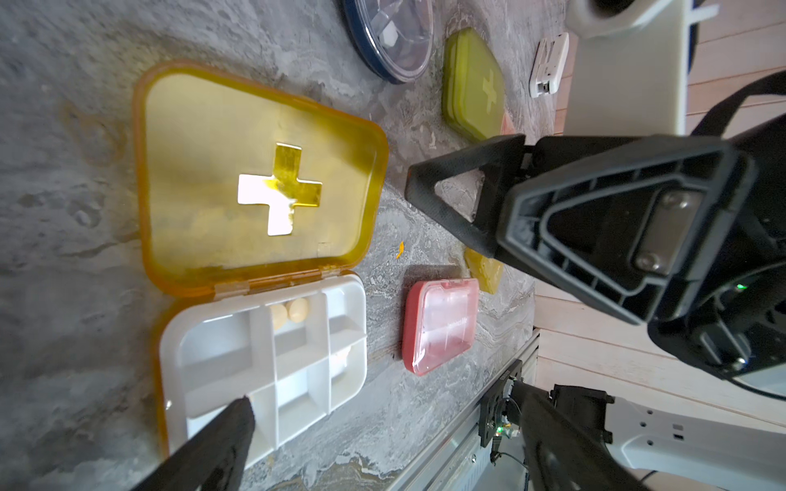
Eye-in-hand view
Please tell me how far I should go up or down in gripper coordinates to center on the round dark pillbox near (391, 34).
The gripper's vertical error to the round dark pillbox near (391, 34), expressed in its own frame, is 12.0 centimeters up.
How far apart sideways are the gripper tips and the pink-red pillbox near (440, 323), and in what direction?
With respect to the gripper tips, the lateral displacement of the pink-red pillbox near (440, 323) is 4.3 centimeters right.
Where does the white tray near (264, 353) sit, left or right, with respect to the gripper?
The side of the gripper that the white tray near (264, 353) is on is the left.
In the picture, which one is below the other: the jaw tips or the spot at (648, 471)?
The spot at (648, 471) appears below the jaw tips in the picture.
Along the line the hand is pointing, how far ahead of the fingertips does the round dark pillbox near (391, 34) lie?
The gripper's remaining advance to be level with the round dark pillbox near (391, 34) is 12.7 centimeters.
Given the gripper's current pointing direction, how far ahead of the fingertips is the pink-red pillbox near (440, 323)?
Looking down the gripper's axis, the fingertips are behind the pink-red pillbox near (440, 323) by 10.6 centimeters.
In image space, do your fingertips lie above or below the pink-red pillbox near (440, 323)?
In the image, the fingertips are below the pink-red pillbox near (440, 323).
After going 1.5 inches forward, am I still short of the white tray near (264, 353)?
no
